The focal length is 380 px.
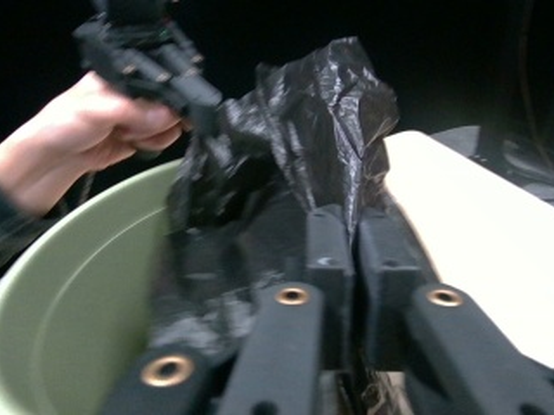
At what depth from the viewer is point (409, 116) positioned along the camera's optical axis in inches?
56.99

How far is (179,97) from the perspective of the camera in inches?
9.78

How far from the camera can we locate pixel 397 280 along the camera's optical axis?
74 millimetres

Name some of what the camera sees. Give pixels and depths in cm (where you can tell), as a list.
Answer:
- green bin [71,286]: 25.2 cm
- black bag [314,130]

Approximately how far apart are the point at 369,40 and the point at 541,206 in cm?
94.3

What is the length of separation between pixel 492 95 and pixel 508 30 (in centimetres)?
24.1

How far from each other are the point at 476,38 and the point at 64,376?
1.591m

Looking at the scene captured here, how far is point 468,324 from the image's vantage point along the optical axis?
5.9cm

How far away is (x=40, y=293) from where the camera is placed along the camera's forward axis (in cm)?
23.1

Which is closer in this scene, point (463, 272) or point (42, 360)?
point (42, 360)

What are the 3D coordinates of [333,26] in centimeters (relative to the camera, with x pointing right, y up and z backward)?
(17.8, 56.7, -116.3)

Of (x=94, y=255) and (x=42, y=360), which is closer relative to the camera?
(x=42, y=360)

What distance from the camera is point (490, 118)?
1456mm

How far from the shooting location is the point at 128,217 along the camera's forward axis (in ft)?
0.955

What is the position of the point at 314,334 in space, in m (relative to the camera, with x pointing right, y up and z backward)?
(0.006, -0.021, -0.061)

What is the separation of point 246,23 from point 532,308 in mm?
1018

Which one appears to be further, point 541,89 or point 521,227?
point 541,89

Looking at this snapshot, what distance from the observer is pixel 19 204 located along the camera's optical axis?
1.152 feet
